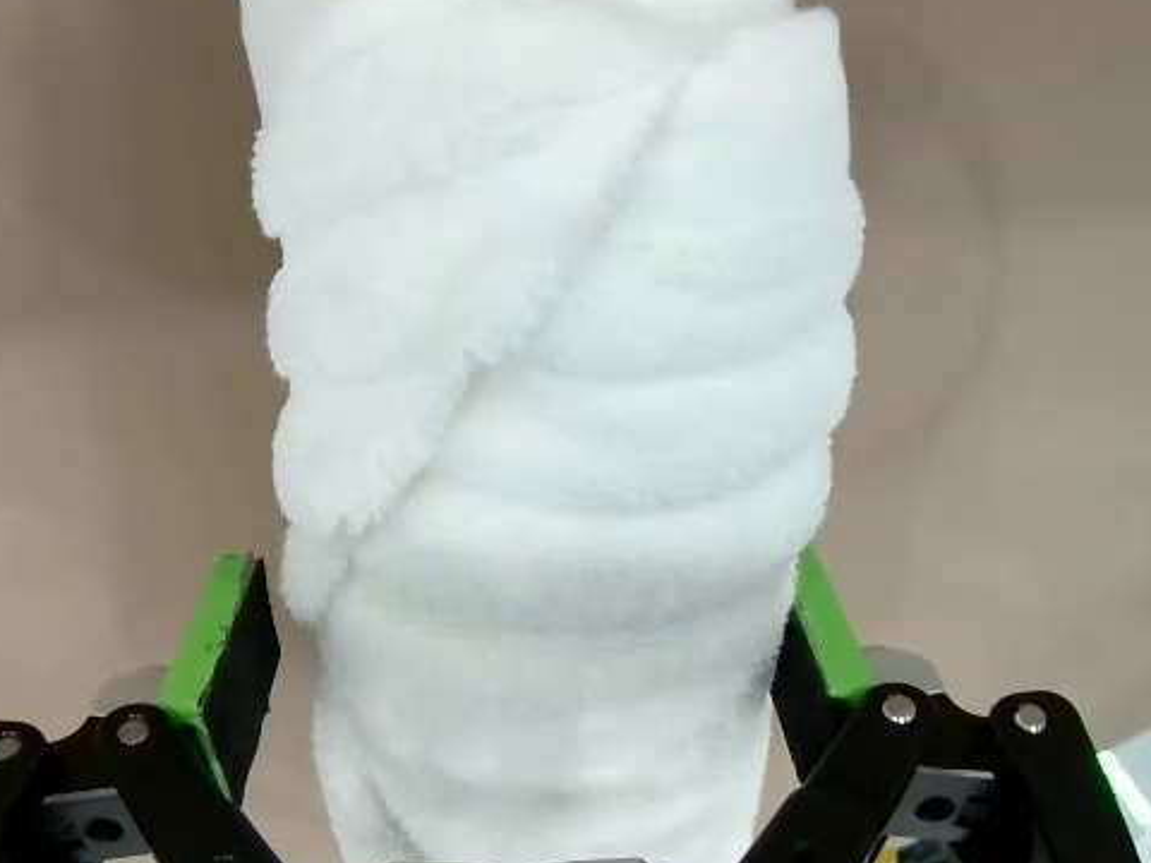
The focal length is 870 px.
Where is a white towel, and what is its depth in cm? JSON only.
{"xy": [564, 437], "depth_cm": 9.0}
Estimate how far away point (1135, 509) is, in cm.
20.8
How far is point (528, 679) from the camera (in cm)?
9.9
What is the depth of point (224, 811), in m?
0.077
